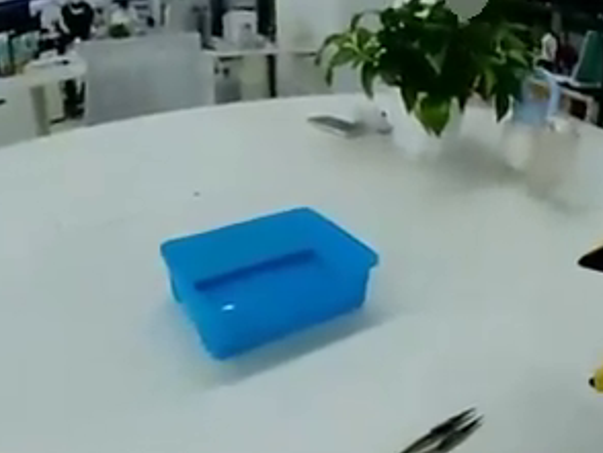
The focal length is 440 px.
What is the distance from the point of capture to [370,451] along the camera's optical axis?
0.873ft

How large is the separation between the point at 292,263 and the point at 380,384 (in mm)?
177

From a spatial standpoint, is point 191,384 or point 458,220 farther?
point 458,220

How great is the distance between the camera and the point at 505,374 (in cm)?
33.1

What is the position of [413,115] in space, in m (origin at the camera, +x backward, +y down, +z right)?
(-0.803, -0.214, 0.219)

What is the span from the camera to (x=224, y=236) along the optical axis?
422 mm

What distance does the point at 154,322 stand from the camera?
37.1 centimetres

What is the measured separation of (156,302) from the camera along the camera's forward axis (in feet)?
1.306

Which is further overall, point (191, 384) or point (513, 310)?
point (513, 310)

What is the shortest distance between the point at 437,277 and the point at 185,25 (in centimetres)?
331.8

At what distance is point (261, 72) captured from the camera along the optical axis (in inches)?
147.35

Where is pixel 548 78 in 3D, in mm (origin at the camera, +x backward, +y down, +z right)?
(-699, -284, 477)

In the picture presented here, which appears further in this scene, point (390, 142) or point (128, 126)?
point (128, 126)

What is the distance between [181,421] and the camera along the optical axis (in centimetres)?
28.0

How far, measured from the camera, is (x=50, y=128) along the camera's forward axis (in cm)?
271.9

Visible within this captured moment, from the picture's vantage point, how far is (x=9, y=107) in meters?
2.041

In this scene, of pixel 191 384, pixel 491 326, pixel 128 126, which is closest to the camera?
pixel 191 384

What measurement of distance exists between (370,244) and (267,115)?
612 millimetres

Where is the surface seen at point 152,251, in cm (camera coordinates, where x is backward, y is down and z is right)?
(-47.9, 2.8, -17.1)

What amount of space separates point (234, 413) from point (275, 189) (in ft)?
1.313

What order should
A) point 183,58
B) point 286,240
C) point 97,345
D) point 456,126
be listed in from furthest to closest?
1. point 183,58
2. point 456,126
3. point 286,240
4. point 97,345

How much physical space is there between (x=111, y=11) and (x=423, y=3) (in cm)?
497.9

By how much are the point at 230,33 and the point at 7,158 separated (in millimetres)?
2803
